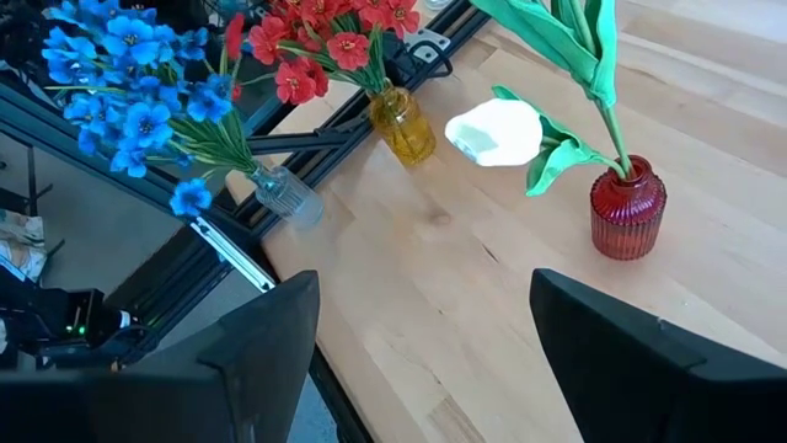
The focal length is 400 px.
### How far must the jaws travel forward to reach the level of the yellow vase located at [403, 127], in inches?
About 16.8 inches.

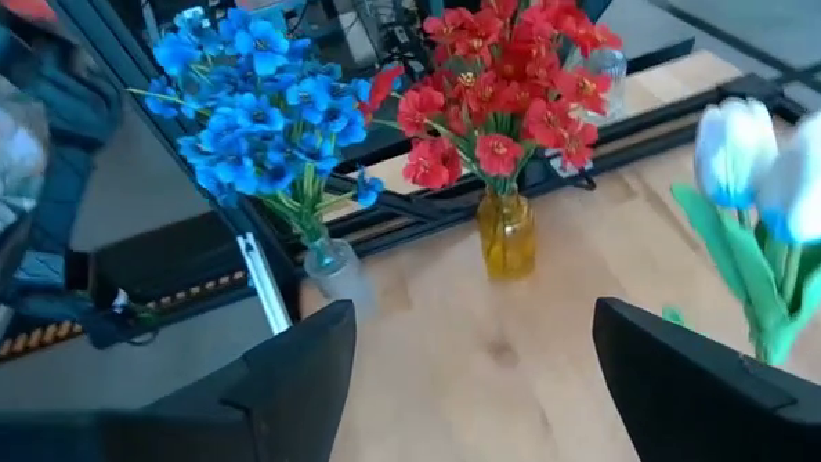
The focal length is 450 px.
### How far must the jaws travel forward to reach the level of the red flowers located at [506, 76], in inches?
About 10.1 inches.

